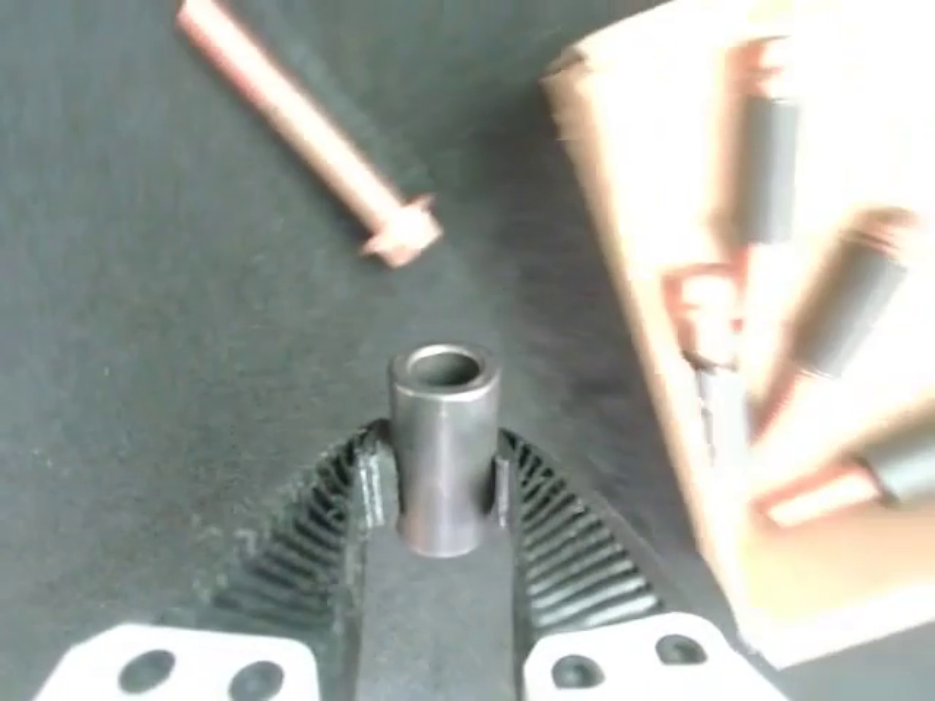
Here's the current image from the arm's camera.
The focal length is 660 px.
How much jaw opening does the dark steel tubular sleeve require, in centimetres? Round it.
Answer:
Maybe 2 centimetres.
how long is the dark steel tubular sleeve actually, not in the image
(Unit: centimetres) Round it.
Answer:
Around 4 centimetres, longest side.
